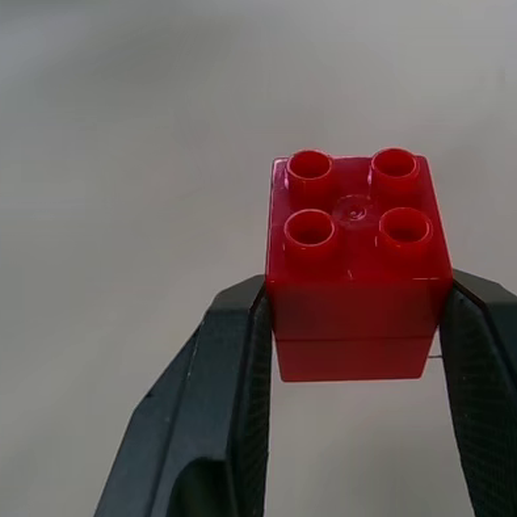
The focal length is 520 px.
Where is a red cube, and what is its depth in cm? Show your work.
Location: (357, 261)
Edge pixels: (266, 266), (449, 263)
Size in pixels = √((449 - 266)² + (266 - 263)²) = 183 px
Actual size ≈ 3.1 cm
Depth = focal length · actual size / size in pixels = 520 · 3.1 / 183 = 8.8 cm
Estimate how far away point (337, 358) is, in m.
0.102
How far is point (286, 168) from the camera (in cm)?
9.7
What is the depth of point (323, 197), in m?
0.098
